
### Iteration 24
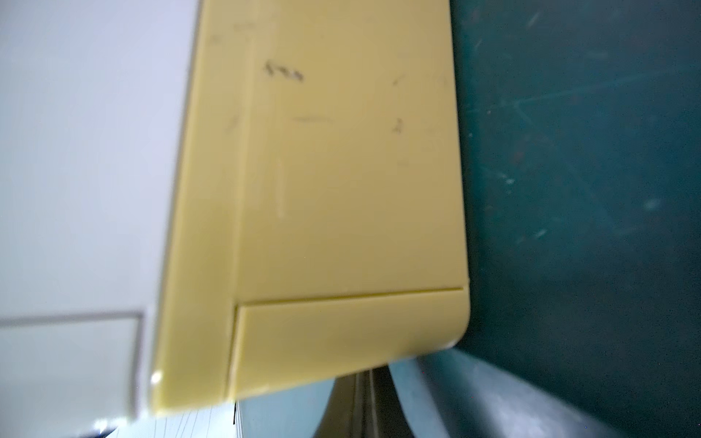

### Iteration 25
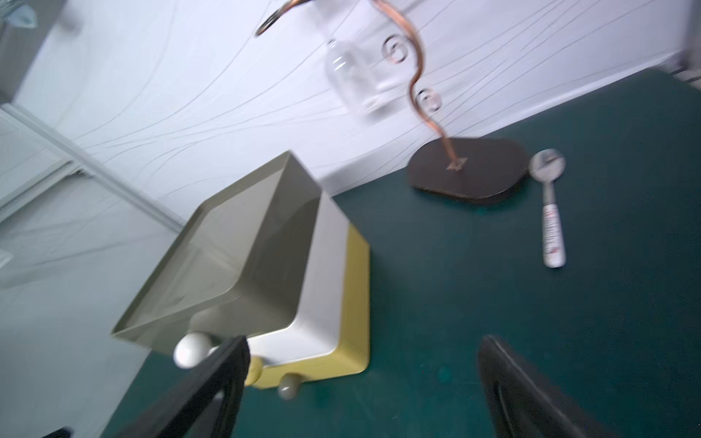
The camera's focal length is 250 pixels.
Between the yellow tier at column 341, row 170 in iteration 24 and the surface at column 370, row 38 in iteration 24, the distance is 36 millimeters.
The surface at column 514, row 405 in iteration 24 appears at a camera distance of 63 millimeters.
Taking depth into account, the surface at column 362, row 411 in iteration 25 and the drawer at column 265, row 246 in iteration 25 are 222 millimeters apart.
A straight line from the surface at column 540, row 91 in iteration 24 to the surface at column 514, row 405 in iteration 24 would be 76 millimeters long.
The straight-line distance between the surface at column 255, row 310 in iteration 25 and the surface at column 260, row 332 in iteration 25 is 36 millimeters.
